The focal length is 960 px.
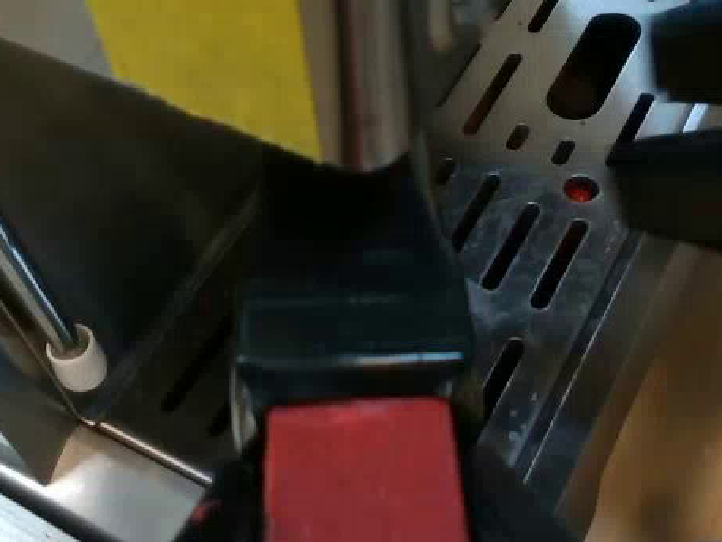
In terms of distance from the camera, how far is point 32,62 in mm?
199

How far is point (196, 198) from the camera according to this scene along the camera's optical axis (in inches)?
10.99

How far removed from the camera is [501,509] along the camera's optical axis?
0.320 ft

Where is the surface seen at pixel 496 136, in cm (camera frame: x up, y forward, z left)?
(4.5, 32.4, -4.5)

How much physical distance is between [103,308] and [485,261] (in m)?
0.115

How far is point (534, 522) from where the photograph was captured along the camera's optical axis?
0.095m

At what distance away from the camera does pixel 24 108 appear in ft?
0.659

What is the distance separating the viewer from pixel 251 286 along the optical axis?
0.337 ft

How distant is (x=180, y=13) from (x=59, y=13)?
0.062 ft

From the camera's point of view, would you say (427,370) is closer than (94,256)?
Yes

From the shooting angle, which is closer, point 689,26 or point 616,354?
point 689,26

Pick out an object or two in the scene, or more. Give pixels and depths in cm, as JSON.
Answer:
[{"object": "handle", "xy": [353, 307], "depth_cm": 10.1}, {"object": "coffee machine", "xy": [124, 212], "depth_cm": 24.8}, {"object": "steam pipe", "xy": [5, 269], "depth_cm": 20.5}, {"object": "drip tray", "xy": [518, 386], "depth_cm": 26.8}, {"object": "table", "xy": [708, 368], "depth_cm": 33.3}, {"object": "yellow label", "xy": [203, 8], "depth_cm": 8.5}]

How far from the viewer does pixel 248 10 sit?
82 mm

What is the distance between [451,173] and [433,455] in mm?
230

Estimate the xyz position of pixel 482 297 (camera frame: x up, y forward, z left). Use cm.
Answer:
(-0.8, 28.6, -3.6)

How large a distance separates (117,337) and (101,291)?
0.063 feet

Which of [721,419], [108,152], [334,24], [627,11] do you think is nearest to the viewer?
[334,24]

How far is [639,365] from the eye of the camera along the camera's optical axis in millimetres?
289
